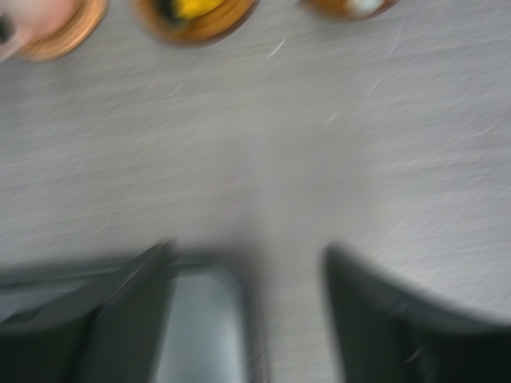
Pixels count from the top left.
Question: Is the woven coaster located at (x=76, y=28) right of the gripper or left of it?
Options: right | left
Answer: left

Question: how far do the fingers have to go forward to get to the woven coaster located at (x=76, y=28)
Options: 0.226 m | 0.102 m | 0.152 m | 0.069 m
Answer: 0.226 m

